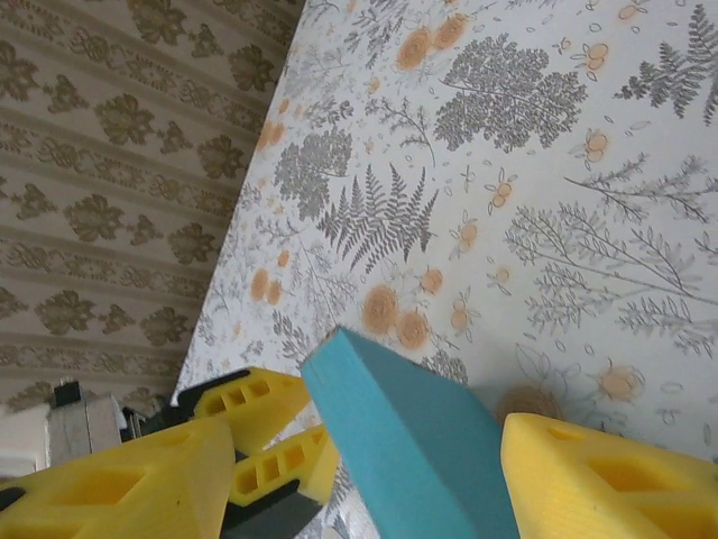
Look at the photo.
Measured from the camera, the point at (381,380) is 0.174 m away.
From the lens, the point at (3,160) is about 0.528 m away.
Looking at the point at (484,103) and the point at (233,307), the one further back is the point at (233,307).
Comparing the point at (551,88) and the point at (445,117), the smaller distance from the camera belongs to the point at (551,88).
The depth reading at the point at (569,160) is 0.262 m.
